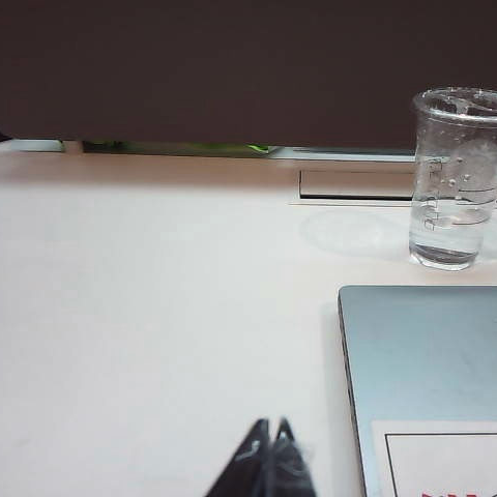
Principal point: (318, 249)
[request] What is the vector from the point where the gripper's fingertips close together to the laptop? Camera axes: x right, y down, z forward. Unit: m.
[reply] (0.095, 0.035, 0.209)
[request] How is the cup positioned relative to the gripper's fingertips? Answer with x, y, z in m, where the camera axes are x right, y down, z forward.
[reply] (0.124, -0.132, 0.265)
